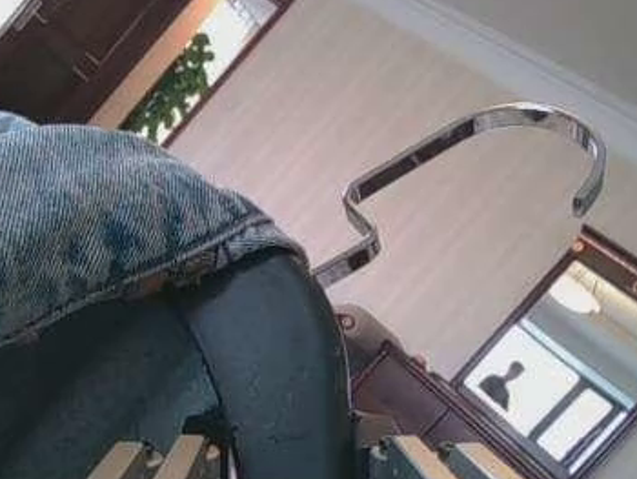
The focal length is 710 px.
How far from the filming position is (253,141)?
4.390 metres

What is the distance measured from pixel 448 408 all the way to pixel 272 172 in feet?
6.126

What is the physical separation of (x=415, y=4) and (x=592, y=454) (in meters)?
2.635

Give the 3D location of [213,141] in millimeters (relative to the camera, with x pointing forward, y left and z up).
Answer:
(4496, 667, 619)

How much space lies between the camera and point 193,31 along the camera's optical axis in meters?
5.234

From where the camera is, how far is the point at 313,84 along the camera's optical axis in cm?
437.0

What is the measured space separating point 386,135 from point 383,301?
0.960m

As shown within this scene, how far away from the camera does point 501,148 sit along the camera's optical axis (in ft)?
12.541

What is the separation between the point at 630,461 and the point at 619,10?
6.229 ft

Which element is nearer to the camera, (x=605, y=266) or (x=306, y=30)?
(x=605, y=266)

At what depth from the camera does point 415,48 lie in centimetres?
420.3

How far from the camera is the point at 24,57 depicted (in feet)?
14.776

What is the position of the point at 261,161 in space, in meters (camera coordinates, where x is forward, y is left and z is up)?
(4.324, 0.353, 0.470)

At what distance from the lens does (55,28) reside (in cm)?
453.7

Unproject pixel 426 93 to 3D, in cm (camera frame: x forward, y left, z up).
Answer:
(408.5, -59.5, 81.0)

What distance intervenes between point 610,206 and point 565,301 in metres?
0.501

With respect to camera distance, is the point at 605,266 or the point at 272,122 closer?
the point at 605,266

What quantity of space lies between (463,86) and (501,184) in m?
0.630

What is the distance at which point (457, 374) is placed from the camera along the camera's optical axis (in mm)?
3485

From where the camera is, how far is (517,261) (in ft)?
11.849
